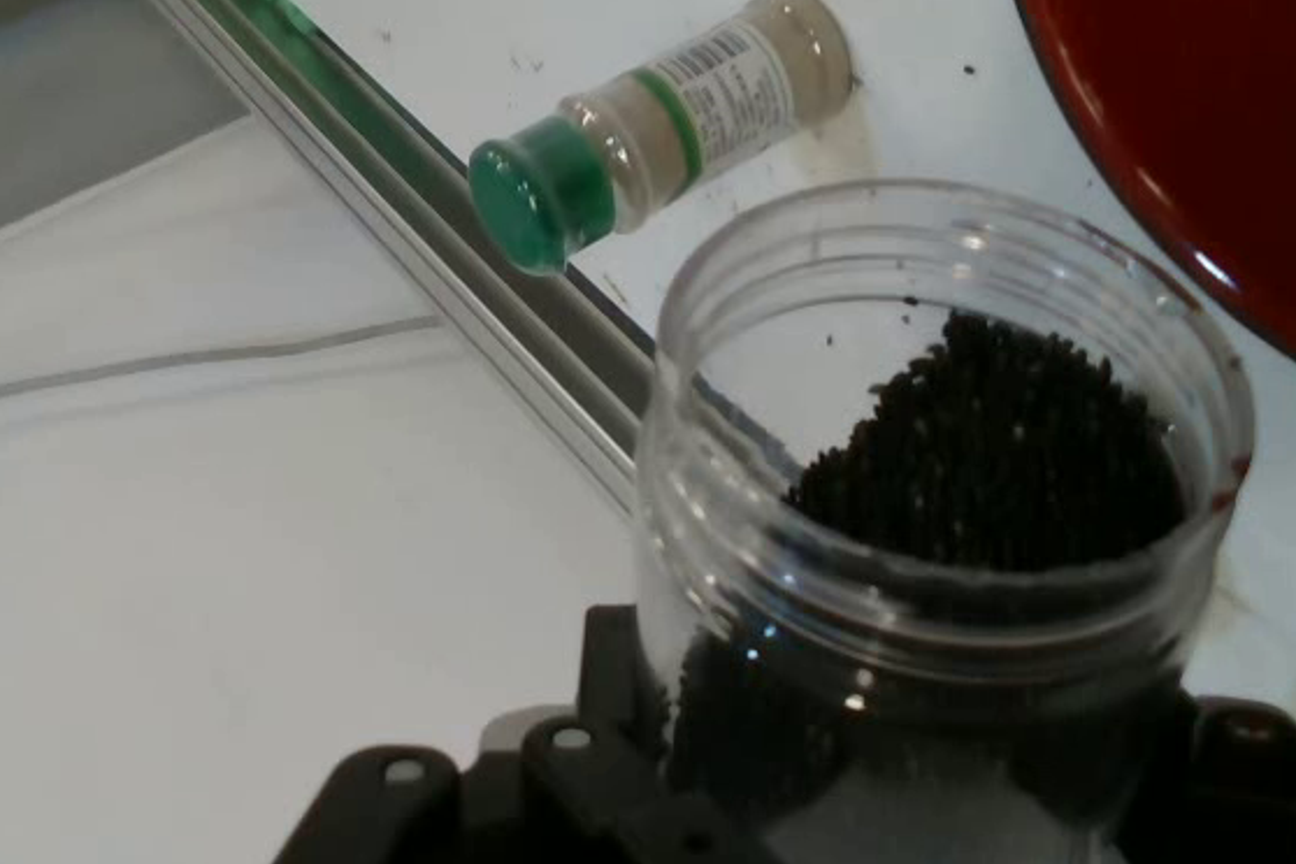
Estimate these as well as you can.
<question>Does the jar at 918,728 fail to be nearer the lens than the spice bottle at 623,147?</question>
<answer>no</answer>
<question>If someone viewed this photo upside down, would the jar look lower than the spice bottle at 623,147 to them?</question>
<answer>no</answer>
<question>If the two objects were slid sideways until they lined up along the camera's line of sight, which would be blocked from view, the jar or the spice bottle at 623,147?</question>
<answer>the spice bottle</answer>
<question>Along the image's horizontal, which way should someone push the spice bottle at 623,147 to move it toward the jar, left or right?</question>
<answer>right</answer>
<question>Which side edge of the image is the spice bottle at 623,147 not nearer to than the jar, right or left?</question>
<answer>right</answer>
